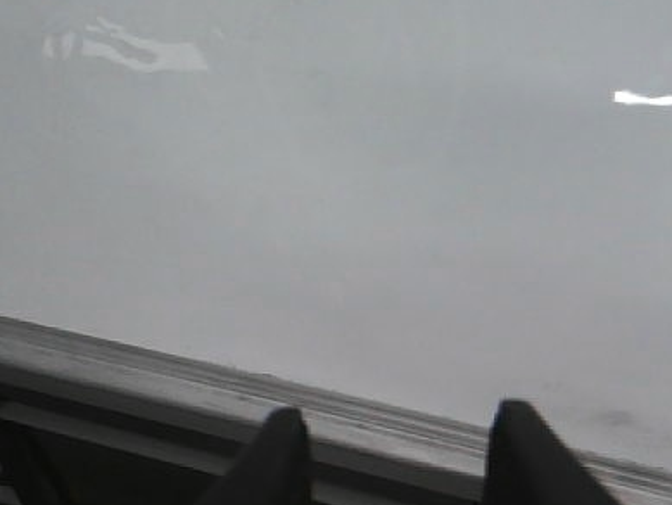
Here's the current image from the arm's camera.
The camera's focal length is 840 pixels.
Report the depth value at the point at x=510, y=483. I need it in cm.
About 9.8 centimetres.

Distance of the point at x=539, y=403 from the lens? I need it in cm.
About 29.2 centimetres.

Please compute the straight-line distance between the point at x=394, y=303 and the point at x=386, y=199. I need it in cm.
About 3.8 centimetres.

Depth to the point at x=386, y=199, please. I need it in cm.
About 30.0 centimetres.

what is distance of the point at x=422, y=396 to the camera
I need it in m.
About 0.307 metres.

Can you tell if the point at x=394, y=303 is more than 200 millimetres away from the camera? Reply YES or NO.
YES.

